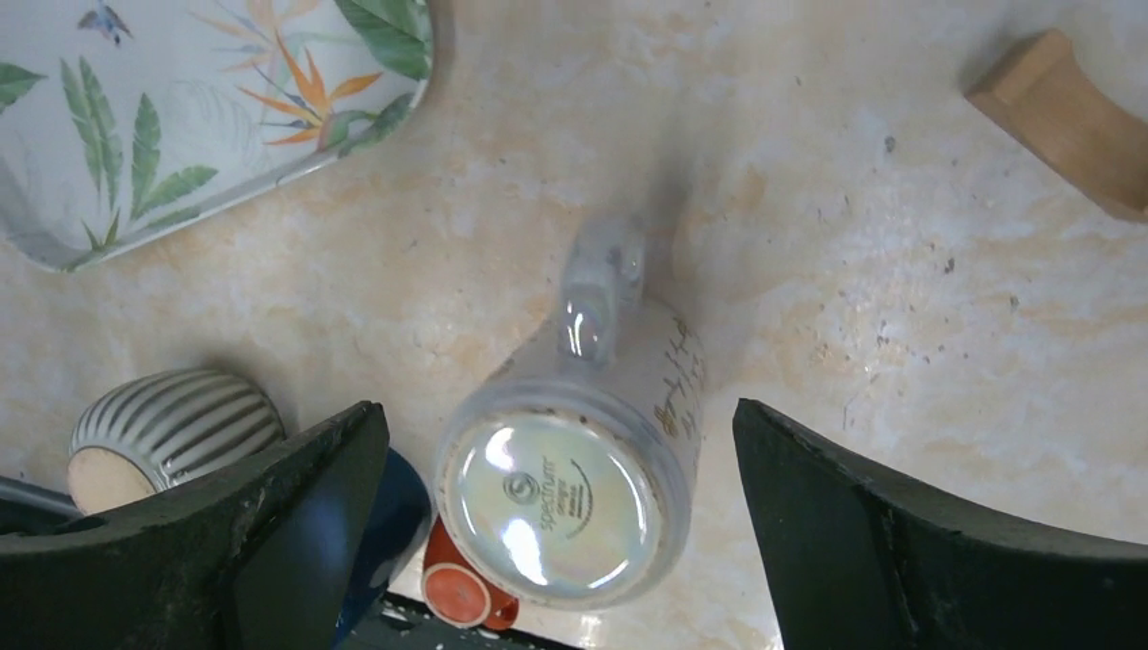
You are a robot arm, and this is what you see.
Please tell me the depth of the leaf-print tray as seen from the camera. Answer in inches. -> 11.9 in
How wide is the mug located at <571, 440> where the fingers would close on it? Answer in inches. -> 2.9 in
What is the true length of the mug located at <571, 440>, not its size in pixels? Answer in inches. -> 5.3 in
